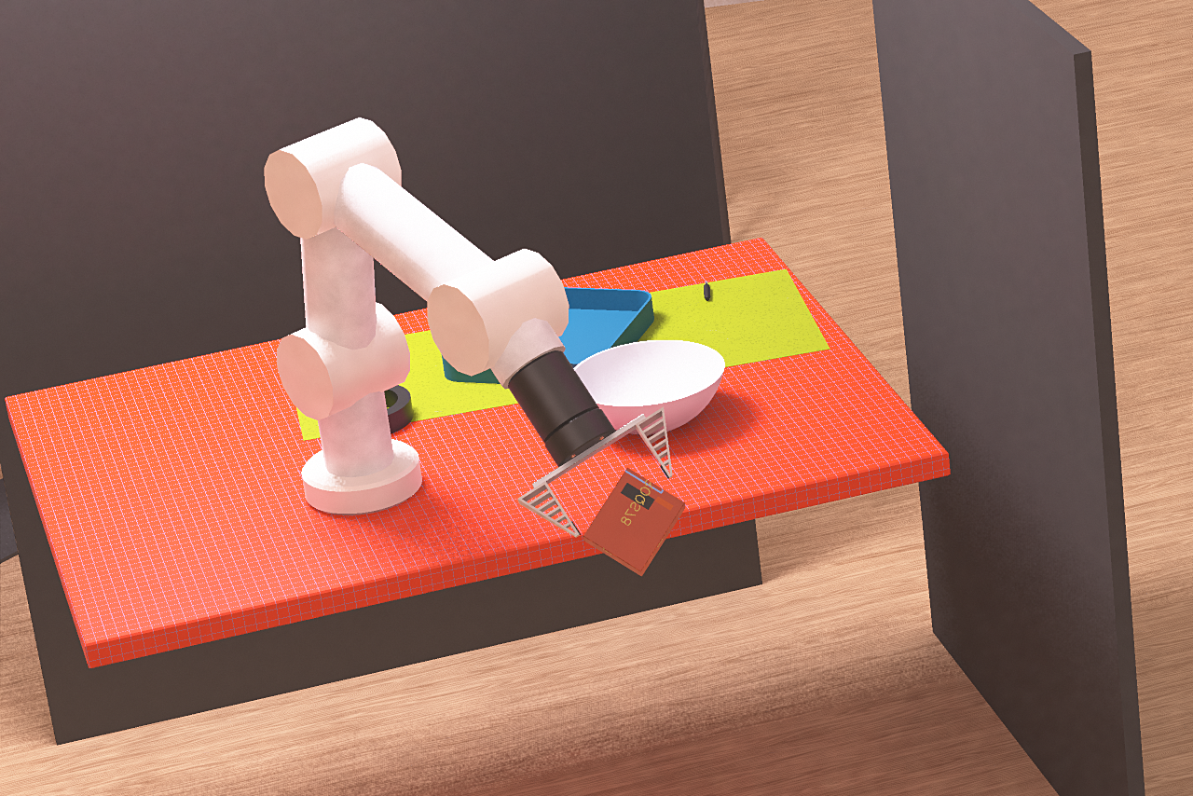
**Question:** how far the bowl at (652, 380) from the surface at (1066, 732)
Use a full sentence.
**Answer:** In the real scene, the bowl at (652, 380) and the surface at (1066, 732) are separated by 0.67 meters, point to point.

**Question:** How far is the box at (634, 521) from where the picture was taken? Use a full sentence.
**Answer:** In this image, the depth of the box at (634, 521) is roughly 4.05 meters.

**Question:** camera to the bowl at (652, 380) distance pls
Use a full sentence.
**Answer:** In this image, the depth of the bowl at (652, 380) is roughly 4.57 meters.

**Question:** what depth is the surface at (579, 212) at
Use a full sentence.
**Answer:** The surface at (579, 212) lies at roughly 5.17 meters from the camera.

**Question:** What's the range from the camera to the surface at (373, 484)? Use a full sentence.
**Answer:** Along the camera's viewing axis, the surface at (373, 484) is 4.37 meters out.

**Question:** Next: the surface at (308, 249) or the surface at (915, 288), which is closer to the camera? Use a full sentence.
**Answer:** Between the surface at (308, 249) and the surface at (915, 288), the one that comes first in depth is the surface at (308, 249).

